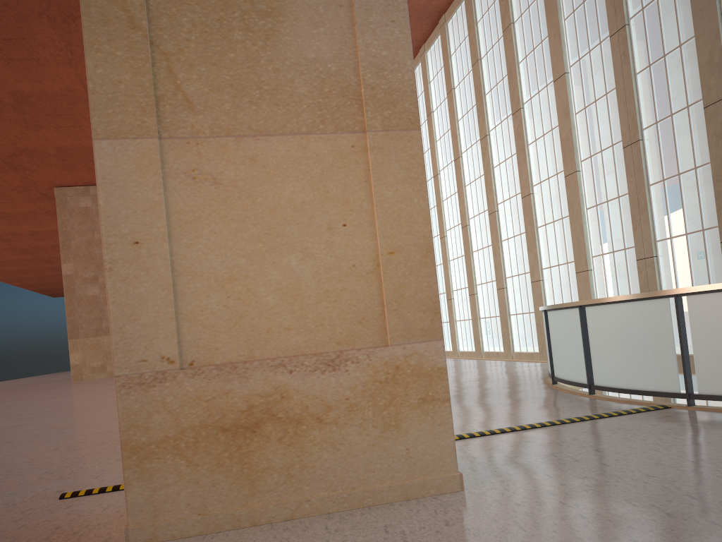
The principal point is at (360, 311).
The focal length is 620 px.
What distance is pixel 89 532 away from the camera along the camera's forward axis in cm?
589

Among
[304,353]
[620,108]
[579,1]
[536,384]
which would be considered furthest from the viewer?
[579,1]

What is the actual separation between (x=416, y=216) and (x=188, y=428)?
2.89m

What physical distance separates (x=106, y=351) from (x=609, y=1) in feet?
162

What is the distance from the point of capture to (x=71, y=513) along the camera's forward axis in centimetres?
671

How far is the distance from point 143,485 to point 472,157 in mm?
27569

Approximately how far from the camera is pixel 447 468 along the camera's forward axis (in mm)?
5985

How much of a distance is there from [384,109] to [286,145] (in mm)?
1026

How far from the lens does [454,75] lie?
3167 cm

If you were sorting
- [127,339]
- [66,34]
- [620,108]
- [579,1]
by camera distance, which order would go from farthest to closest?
[66,34] → [579,1] → [620,108] → [127,339]

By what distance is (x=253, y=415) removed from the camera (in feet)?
18.4

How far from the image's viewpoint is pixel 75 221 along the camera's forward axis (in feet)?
184

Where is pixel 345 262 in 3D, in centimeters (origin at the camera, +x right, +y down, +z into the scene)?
(-14, -47, 591)

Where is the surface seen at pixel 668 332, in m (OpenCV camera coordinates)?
(4.67, 0.32, 9.46)

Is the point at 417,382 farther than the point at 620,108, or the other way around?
the point at 620,108

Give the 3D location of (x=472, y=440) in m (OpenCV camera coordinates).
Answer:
(1.51, 1.74, 8.49)

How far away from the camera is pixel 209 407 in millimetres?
5531

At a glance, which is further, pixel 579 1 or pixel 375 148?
pixel 579 1

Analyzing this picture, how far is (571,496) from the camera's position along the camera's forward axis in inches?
214

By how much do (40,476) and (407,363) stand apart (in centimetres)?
635

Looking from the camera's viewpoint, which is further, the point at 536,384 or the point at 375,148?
the point at 536,384

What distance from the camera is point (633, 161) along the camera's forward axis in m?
18.9

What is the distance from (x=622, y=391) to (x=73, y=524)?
8.49m
